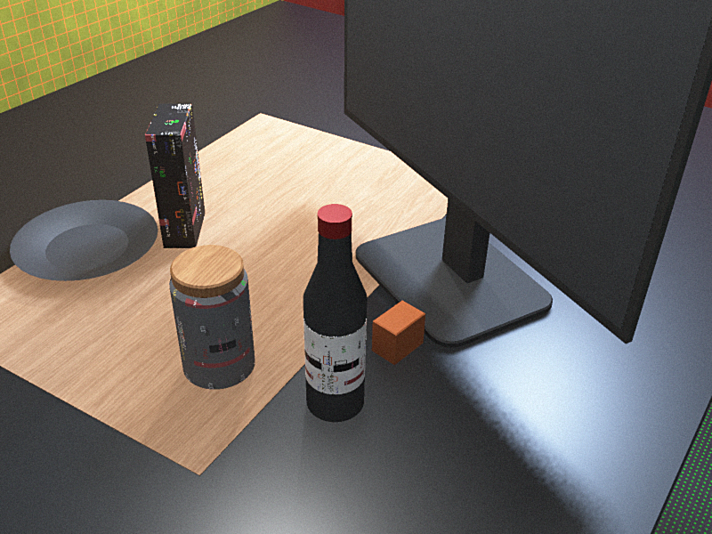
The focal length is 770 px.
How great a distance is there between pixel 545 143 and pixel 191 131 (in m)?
0.465

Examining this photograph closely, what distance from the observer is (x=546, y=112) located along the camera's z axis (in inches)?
28.25

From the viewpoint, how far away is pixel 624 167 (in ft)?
2.140

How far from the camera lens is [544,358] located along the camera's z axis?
86.0cm

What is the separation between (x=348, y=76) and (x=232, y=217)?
0.250 m

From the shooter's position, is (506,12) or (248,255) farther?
(248,255)

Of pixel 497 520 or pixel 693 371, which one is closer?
pixel 497 520

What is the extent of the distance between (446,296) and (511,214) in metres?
0.156

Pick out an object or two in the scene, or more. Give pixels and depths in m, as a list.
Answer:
- jar (213, 316): 0.747 m
- box (176, 174): 0.949 m

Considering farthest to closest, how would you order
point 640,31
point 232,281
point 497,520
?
1. point 232,281
2. point 497,520
3. point 640,31

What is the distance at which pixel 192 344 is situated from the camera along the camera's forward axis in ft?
2.534

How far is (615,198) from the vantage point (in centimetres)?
67.1

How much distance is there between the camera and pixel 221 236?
3.411 feet

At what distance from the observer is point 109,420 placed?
77.7 cm

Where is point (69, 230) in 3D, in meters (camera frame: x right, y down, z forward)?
(-0.383, -0.048, 1.038)

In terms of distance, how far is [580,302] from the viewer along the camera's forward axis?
2.471ft

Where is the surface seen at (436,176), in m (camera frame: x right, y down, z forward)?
(0.096, -0.107, 0.921)

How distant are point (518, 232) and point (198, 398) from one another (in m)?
0.374
